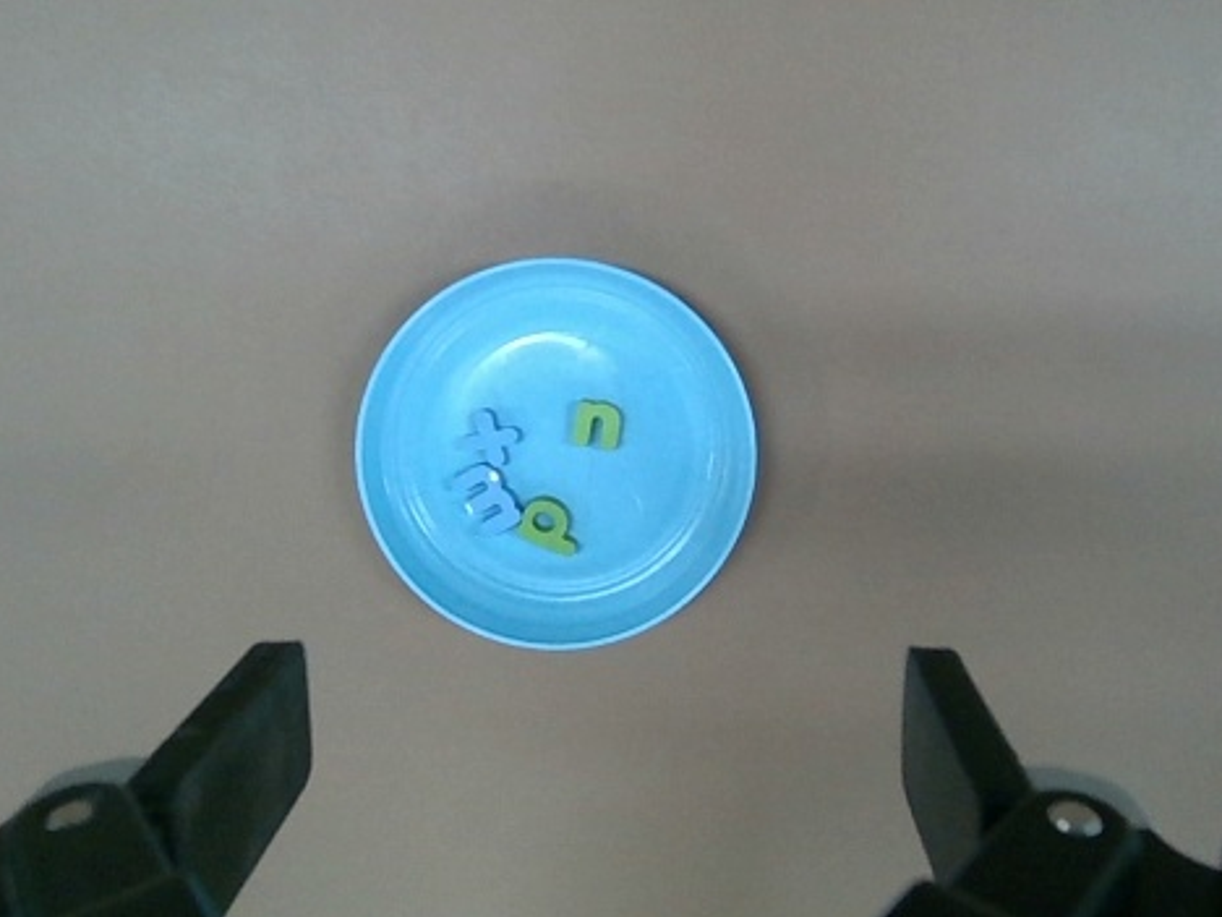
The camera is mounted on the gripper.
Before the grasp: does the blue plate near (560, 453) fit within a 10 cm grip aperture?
no
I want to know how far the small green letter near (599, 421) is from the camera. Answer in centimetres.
52.2 cm
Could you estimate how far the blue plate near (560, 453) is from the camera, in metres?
0.525 m
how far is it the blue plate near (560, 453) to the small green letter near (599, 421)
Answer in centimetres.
2.6 cm
